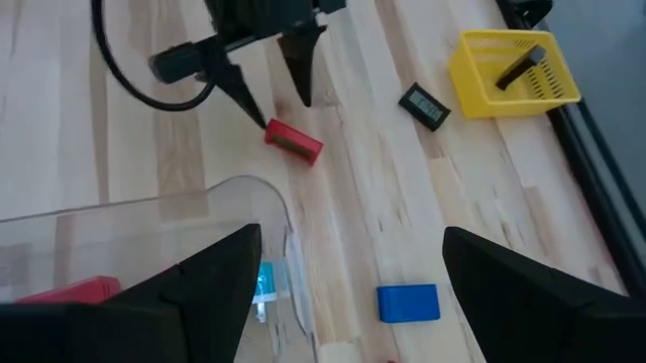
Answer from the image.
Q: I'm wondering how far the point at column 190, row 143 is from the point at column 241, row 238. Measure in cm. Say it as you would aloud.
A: Thirty centimetres
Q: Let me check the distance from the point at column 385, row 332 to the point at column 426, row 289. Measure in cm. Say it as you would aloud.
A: Six centimetres
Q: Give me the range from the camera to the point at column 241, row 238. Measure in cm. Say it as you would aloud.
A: Nine centimetres
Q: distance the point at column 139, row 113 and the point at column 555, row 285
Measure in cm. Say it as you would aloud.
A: Thirty-nine centimetres
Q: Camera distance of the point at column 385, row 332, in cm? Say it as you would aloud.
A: Thirty-four centimetres
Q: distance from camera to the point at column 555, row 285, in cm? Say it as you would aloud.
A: Seven centimetres
